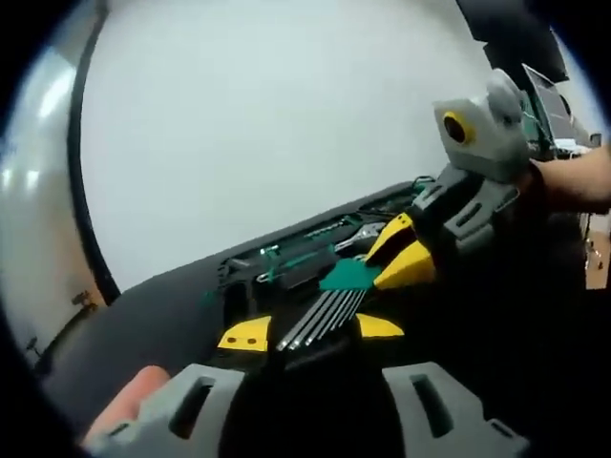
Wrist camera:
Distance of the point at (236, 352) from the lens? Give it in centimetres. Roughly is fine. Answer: 7 centimetres
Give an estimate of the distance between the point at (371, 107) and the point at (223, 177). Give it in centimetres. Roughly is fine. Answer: 62 centimetres
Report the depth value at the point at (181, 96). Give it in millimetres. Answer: 439 millimetres
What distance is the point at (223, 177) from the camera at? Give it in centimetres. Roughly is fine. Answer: 54 centimetres
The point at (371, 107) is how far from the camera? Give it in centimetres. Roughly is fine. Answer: 68 centimetres
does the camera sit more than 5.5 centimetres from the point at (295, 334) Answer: yes
